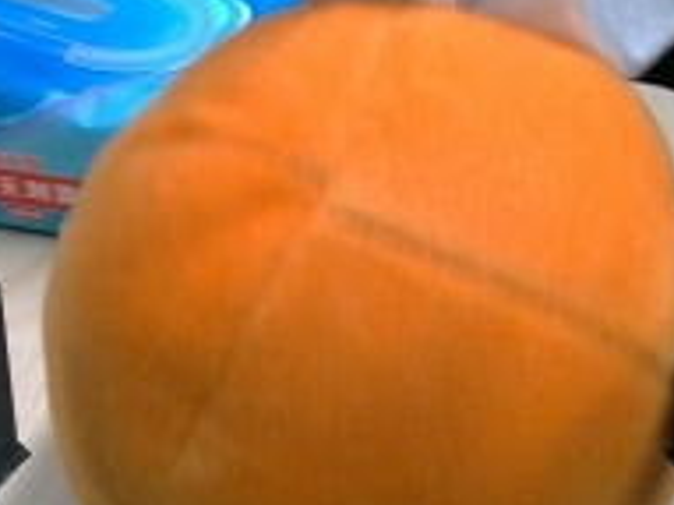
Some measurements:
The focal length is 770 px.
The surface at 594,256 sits 0.084 meters from the camera.
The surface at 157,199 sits 0.081 meters from the camera.
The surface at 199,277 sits 0.078 meters from the camera.
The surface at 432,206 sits 0.079 meters from the camera.
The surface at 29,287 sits 0.239 meters from the camera.
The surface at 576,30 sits 0.117 meters from the camera.
